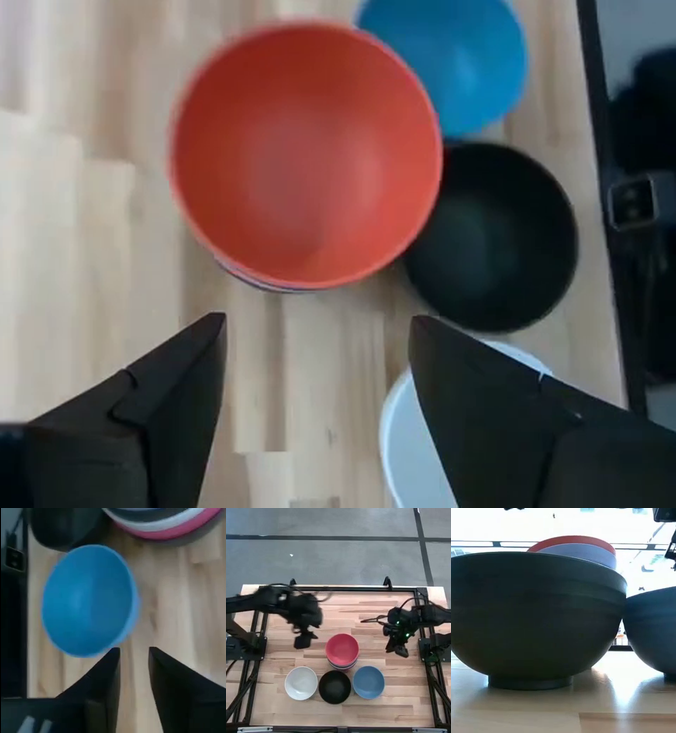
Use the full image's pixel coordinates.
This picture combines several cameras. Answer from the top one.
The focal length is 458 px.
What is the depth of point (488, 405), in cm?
7.2
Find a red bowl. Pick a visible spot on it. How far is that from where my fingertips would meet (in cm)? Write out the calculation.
Where the fingertips would meet: pixel (327, 337), depth ~ 11.0 cm
Red bowl: pixel (307, 153), depth ~ 28.9 cm
Forward = object depth - fingertip depth = 28.9 - 11.0 = 17.9 cm
Right of the fingertips ~ 0.4 cm
Down from the fingertips ~ -8.5 cm
Distance = sqrt(forward**2 + right**2 + down**2) = sqrt(17.9**2 + 0.4**2 + (-8.5)**2) = 19.8 cm
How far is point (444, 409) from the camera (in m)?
0.088
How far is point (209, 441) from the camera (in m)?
0.091
